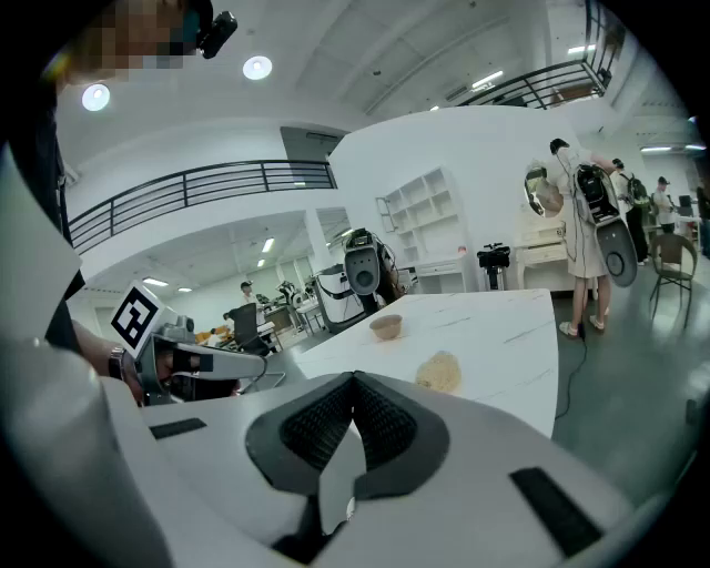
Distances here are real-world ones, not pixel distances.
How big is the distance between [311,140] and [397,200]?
4.262 meters

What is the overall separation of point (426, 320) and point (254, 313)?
69.39 inches

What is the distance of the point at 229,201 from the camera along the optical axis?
217.3 centimetres

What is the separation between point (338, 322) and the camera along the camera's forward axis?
248.4cm

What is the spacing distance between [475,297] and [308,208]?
10.732 ft

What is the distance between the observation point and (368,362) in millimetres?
443

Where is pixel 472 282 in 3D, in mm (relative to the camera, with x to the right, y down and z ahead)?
(1475, -82, 1866)

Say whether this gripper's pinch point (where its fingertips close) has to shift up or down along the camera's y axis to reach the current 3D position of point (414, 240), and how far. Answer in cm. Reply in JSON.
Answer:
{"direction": "up", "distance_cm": 79.6}

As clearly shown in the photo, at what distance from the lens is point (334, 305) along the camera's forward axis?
244.3cm

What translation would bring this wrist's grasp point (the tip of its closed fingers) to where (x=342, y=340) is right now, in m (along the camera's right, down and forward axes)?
(-0.045, 0.151, 0.541)

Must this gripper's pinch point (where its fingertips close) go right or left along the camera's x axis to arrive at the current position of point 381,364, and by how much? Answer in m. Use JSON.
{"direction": "right", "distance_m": 0.075}

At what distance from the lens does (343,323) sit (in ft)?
8.123

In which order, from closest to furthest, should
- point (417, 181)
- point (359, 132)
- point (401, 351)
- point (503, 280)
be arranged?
point (401, 351) → point (503, 280) → point (417, 181) → point (359, 132)

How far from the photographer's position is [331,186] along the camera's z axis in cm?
359.2

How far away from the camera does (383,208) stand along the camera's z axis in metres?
2.419

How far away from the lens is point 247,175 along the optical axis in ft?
8.000

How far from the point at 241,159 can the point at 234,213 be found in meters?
1.287

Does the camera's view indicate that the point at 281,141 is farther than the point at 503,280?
Yes

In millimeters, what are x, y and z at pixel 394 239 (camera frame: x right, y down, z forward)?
(610, -775, 2513)

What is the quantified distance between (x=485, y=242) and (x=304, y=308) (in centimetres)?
306.4

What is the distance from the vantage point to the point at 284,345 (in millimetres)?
2995

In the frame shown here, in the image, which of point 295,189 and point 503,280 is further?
point 295,189

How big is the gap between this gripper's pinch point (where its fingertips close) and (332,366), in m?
0.420

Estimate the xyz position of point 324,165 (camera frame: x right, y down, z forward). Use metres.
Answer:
(-0.746, -2.989, 3.500)

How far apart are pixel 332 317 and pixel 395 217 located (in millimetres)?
1851

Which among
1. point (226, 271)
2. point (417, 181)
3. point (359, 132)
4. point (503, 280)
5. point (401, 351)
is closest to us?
point (401, 351)

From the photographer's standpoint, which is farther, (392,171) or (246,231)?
(246,231)
